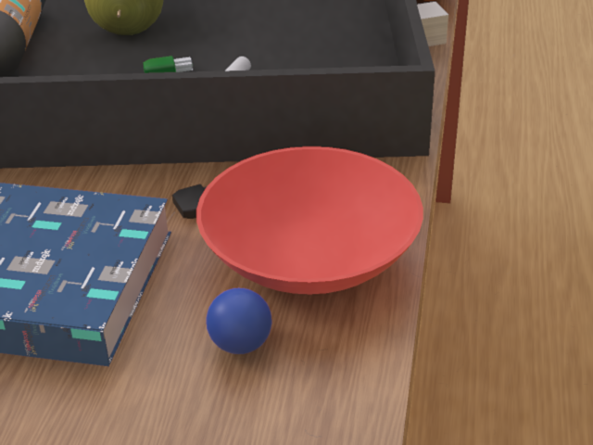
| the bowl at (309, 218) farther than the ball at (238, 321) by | 0.127 m |
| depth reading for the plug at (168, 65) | 0.875 m |
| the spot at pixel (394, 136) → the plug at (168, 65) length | 0.226 m |
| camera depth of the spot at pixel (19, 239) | 0.659 m |
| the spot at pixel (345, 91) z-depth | 0.745 m |
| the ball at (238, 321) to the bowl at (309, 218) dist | 0.147 m |
